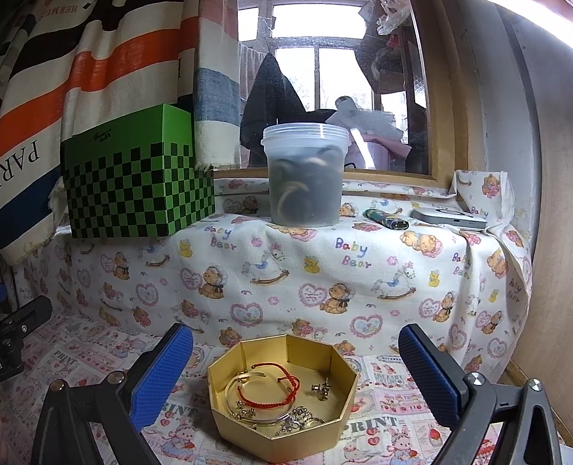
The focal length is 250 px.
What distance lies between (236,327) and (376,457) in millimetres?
197

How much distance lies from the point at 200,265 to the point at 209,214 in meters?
0.101

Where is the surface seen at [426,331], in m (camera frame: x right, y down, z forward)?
(0.162, 0.111, 0.235)

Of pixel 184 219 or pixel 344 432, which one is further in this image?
pixel 184 219

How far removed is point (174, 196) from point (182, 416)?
0.691ft

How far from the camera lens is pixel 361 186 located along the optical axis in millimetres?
325

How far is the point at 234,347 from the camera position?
211mm

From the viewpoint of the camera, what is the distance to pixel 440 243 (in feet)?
0.704

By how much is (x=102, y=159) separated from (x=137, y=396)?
0.845 ft

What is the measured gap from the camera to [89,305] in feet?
0.925

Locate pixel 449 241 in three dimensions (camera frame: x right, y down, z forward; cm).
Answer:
(16.6, 0.6, 21.4)

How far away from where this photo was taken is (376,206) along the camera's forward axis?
0.319 meters

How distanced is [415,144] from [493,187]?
190 millimetres

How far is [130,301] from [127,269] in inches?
1.78

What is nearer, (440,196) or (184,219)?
(184,219)

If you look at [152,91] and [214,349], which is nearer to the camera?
[214,349]

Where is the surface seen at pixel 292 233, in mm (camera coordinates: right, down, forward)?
(5, 1, 232)

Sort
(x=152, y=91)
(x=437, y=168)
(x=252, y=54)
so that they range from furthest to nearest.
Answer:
(x=252, y=54) → (x=437, y=168) → (x=152, y=91)

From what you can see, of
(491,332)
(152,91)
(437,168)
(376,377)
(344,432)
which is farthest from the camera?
(437,168)

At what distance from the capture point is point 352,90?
1.272 metres

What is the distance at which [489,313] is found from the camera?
8.77 inches

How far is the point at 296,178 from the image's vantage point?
0.239 m

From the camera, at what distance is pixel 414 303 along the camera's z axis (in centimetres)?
22.7
